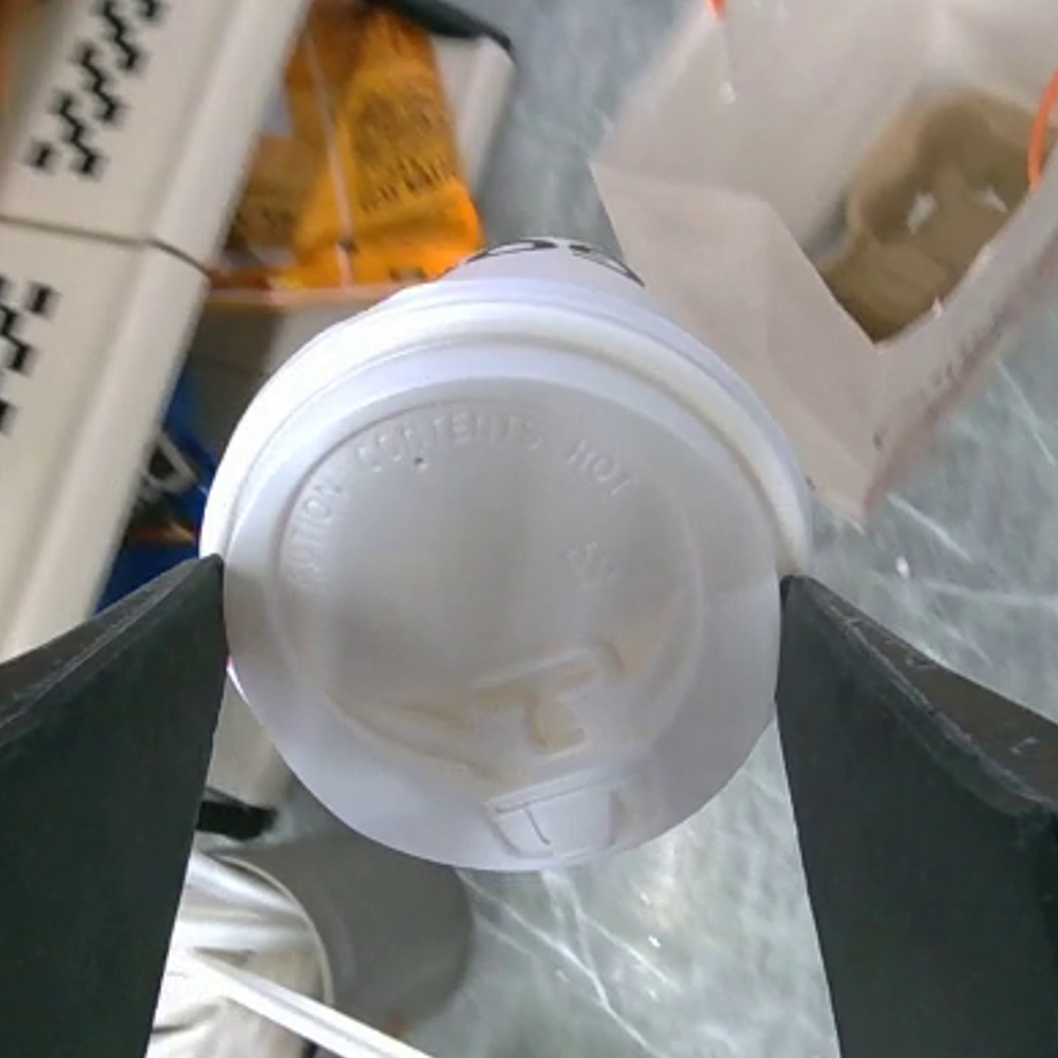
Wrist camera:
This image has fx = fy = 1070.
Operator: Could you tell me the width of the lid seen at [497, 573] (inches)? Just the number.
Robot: 3.4
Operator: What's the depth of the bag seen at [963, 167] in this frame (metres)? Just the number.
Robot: 0.555
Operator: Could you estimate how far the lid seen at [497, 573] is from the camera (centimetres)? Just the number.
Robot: 14.6
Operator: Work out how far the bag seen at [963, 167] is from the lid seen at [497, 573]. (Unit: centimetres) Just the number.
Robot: 49.7
